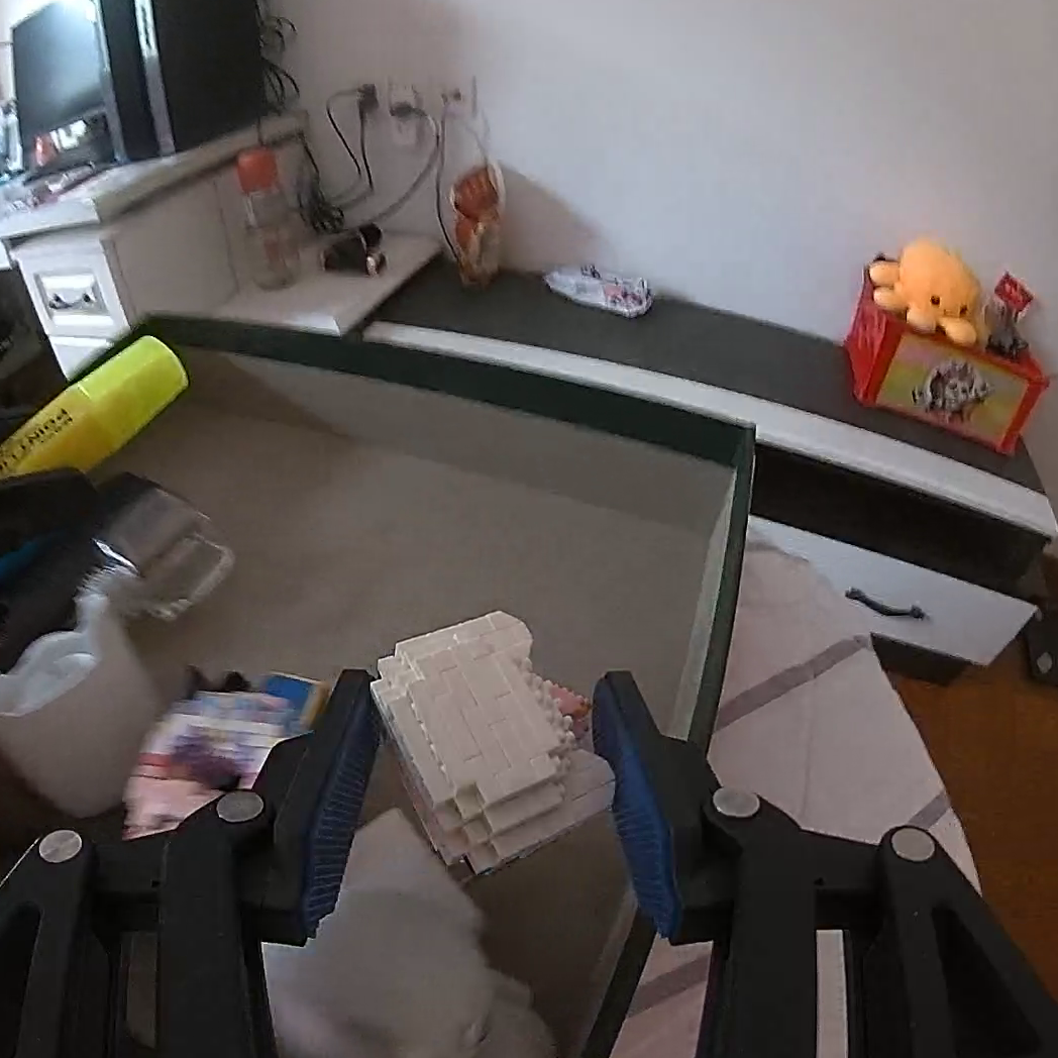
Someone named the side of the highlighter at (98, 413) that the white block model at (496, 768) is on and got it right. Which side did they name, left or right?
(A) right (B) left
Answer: (A)
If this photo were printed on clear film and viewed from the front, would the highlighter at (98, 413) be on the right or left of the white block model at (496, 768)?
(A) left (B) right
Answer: (A)
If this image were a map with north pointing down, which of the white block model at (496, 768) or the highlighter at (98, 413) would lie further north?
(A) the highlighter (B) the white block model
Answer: (B)
